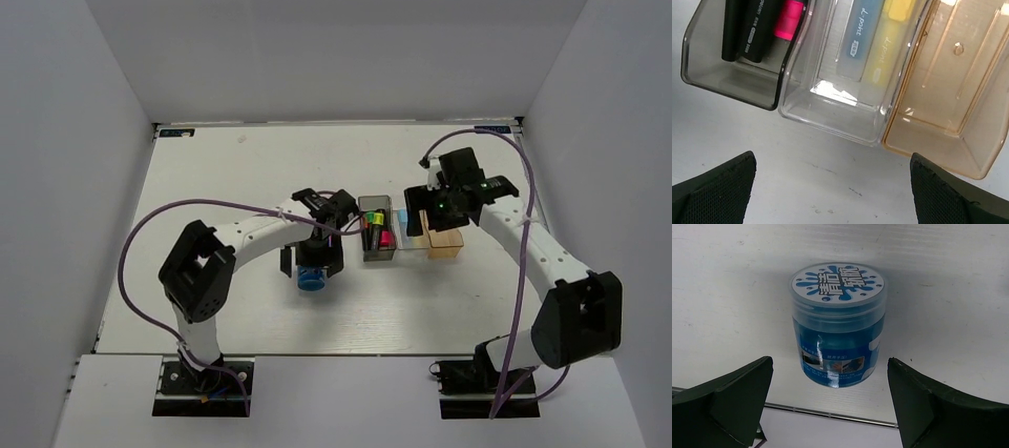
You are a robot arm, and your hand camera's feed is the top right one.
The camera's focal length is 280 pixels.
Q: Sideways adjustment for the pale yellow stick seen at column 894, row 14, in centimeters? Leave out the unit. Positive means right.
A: 4.5
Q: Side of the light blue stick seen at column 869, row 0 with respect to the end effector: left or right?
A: right
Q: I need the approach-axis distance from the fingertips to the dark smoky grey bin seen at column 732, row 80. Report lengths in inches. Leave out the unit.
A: 4.1
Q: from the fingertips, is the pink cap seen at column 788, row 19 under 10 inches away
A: yes
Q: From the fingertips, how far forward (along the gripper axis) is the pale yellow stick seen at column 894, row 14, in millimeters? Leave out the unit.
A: 124
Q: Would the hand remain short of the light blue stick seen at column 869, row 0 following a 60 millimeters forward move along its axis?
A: yes
